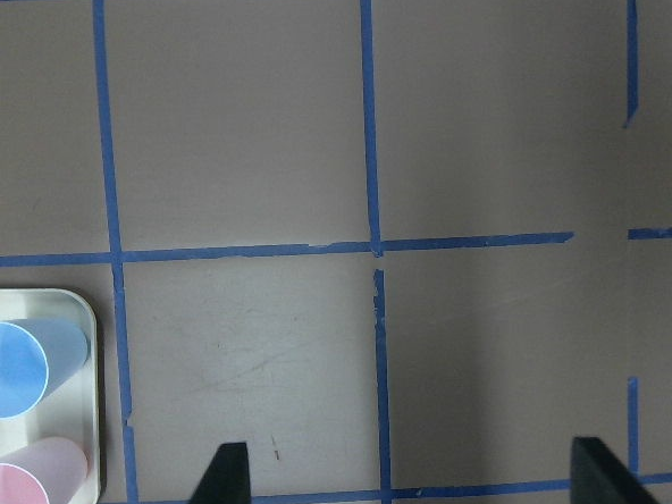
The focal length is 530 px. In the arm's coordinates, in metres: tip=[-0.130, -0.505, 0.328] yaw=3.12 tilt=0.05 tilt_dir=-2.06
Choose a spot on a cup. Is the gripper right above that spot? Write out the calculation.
Cup: at (43, 351)
Where the gripper would land: (372, 301)
Error right in the picture ≈ -0.268 m
Error up in the picture ≈ -0.028 m
Picture right, in the arm's axes = (cos(yaw), sin(yaw)) = (cos(3.12), sin(3.12)) = (-1.000, 0.022)
Picture up, in the arm's axes = (-sin(yaw), cos(yaw)) = (-0.022, -1.000)
Move = error right × picture right + error up × picture up = -0.268 × (-1.000, 0.022) + (-0.028) × (-0.022, -1.000) = (0.269, 0.022) m
Goal = tip + move = (-0.130, -0.505) + (0.269, 0.022) = (0.139, -0.483) m
Distance to move = √(0.269² + 0.022²) = 0.270 m
Lined up (within 0.02 m)? 0.270 ≥ 0.02, so no
